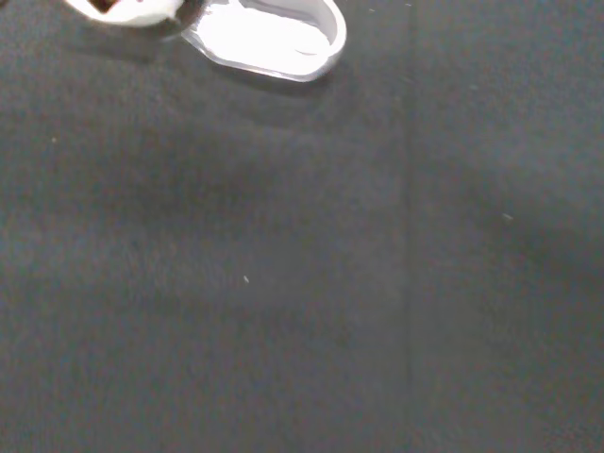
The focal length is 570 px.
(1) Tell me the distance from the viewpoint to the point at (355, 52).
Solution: Around 0.237 meters.
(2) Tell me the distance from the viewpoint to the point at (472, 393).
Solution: Around 0.180 meters.
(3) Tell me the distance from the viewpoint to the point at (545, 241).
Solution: Around 0.206 meters.
